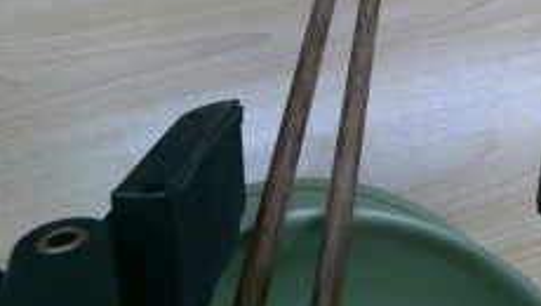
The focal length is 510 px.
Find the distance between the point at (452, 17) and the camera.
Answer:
197 millimeters
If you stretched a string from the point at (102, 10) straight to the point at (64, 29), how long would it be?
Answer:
16 millimeters
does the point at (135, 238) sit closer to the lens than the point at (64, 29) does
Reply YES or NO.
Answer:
YES
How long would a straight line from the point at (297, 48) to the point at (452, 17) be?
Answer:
65 millimeters
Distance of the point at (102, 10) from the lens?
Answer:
207 millimeters
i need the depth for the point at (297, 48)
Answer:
197 millimeters
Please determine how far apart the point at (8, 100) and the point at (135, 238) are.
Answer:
151 millimeters
